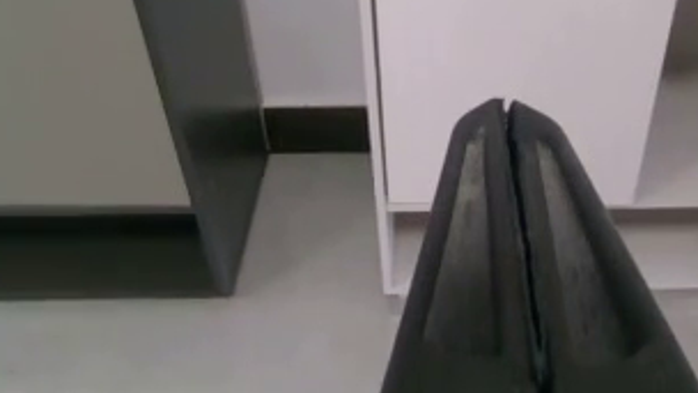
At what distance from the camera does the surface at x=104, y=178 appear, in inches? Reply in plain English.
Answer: 30.4 inches, roughly.
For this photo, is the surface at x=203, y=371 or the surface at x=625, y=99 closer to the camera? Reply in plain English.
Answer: The surface at x=625, y=99 is closer.
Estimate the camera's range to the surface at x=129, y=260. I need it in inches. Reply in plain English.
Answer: Maybe 34.9 inches.
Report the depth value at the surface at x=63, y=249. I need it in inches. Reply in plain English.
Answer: Approximately 35.7 inches.
